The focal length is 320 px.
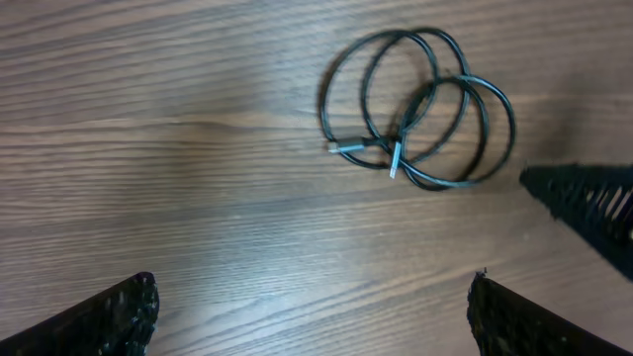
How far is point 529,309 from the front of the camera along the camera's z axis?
0.235ft

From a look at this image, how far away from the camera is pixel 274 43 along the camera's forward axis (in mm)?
237

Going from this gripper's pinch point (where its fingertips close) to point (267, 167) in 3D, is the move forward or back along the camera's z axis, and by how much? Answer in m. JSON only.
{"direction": "forward", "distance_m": 0.164}

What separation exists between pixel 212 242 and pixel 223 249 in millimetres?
11

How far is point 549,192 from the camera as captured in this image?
206 mm

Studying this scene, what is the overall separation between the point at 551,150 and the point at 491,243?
10.5 centimetres

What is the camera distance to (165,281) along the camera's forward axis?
0.876ft

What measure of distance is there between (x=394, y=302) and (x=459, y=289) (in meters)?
0.071

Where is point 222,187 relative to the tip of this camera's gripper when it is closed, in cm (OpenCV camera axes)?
(-7.5, -2.7, 16.1)

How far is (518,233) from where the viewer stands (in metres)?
0.322

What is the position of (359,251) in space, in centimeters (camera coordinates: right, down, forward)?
(3.8, 6.7, 29.3)

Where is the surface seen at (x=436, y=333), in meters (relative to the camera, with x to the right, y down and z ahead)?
(0.125, 0.163, 0.335)

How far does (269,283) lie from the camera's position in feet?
0.935

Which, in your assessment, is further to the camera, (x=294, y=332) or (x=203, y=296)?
(x=294, y=332)

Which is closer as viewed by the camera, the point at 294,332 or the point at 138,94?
the point at 138,94

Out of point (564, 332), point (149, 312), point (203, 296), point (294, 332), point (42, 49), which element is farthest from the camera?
point (294, 332)

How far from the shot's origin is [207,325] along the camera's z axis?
284 millimetres

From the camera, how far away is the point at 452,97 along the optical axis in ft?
0.894

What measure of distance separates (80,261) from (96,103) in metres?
0.125

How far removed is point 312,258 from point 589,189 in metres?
0.205

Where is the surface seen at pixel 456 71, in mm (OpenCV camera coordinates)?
(116, -90, 268)

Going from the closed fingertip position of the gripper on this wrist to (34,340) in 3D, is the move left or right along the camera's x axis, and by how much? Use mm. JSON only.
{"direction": "left", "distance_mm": 50}

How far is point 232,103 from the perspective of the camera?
0.242 metres

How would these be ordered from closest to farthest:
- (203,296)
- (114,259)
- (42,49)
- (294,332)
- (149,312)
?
(149,312)
(42,49)
(114,259)
(203,296)
(294,332)

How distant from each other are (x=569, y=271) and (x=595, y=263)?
0.034 metres

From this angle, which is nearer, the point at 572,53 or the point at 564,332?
the point at 564,332

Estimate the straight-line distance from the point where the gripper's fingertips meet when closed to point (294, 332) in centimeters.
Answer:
23.6
